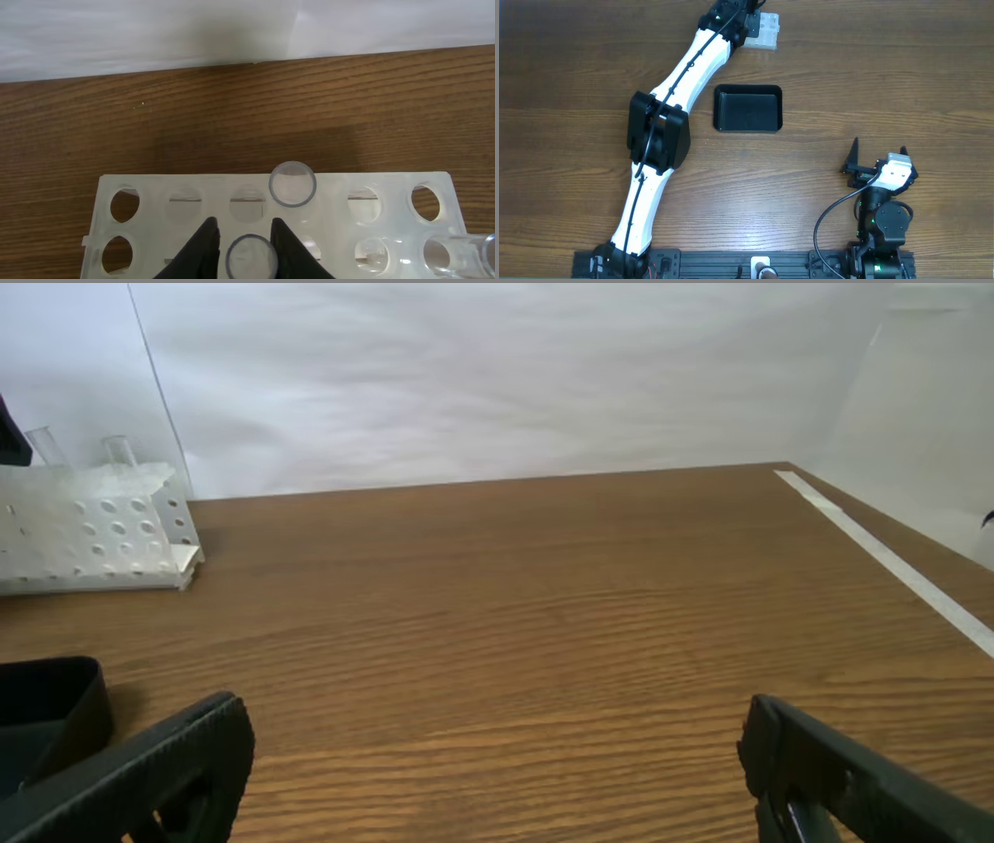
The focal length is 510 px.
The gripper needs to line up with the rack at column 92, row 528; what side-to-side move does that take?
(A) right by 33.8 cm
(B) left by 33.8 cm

(B)

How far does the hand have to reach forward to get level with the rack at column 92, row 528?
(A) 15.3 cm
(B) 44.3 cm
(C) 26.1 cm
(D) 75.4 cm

(C)

